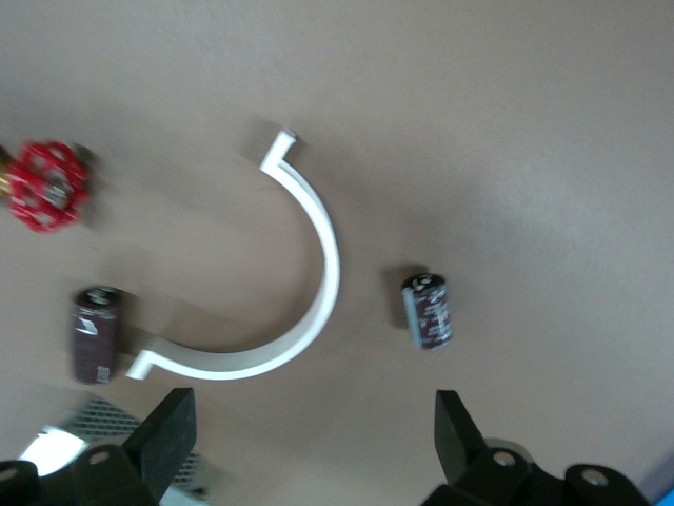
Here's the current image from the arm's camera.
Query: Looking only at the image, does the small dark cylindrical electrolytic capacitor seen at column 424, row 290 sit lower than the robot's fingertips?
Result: No
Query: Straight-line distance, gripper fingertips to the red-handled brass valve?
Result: 18.5 cm
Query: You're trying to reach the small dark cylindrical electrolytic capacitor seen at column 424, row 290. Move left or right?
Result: Right
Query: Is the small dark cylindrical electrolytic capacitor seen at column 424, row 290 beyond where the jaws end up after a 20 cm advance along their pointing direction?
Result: No
